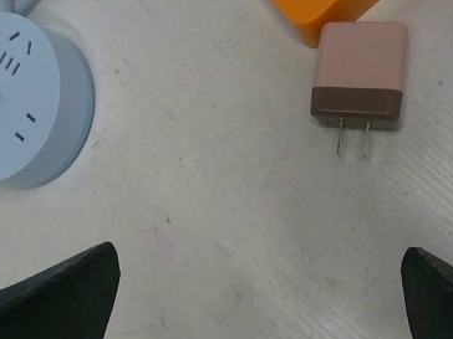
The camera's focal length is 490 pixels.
To be in line with the hub at (5, 98), the fingertips should slide 15.0 centimeters to the left.
To line up with the small pink-brown plug at (361, 73), the gripper must shift right.
Looking down the gripper's axis, the fingertips are behind the small pink-brown plug at (361, 73) by 10.1 centimeters.
